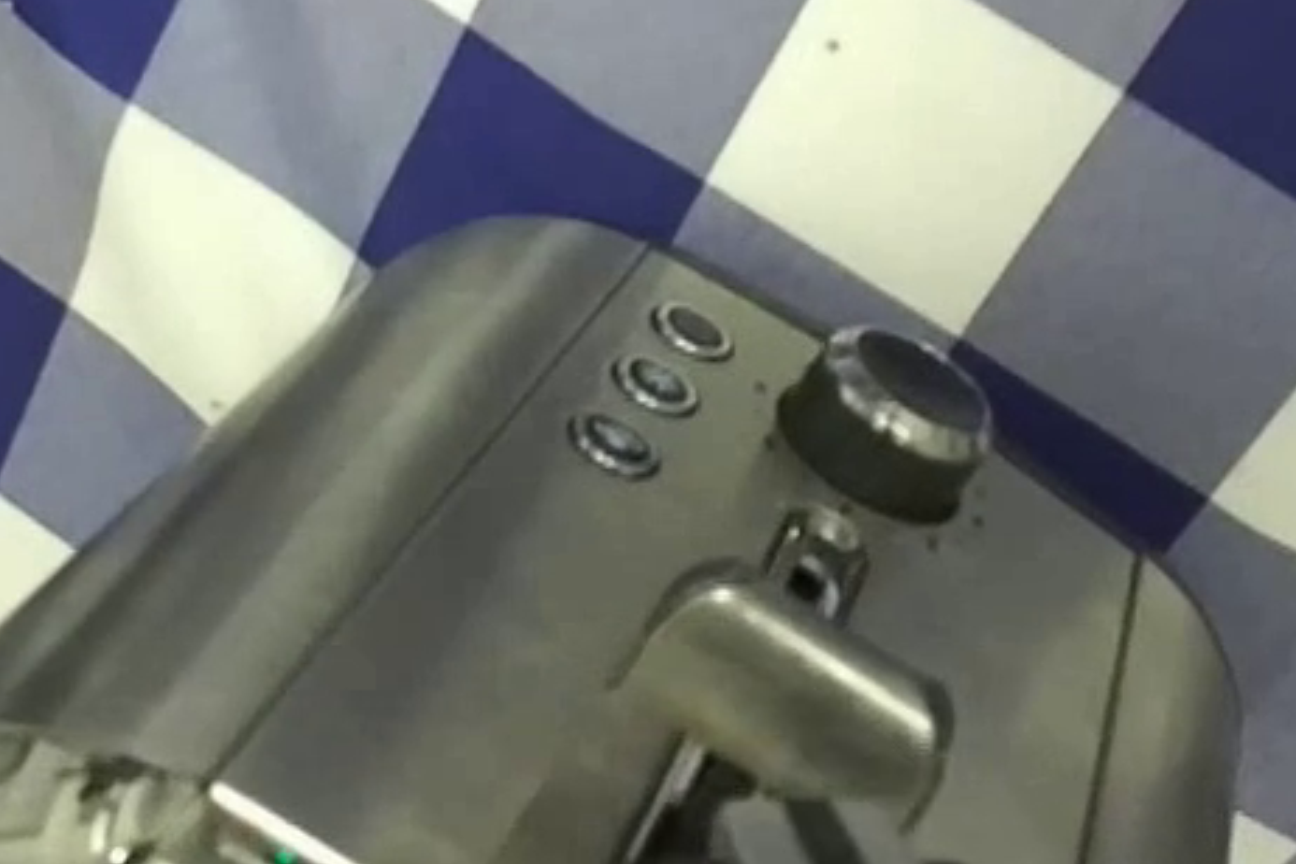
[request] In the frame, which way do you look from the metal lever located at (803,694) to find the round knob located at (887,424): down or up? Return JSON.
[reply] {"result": "up"}
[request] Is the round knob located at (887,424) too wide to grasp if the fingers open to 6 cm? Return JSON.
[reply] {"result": false}
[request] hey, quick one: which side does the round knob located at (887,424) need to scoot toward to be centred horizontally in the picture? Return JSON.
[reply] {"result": "left"}
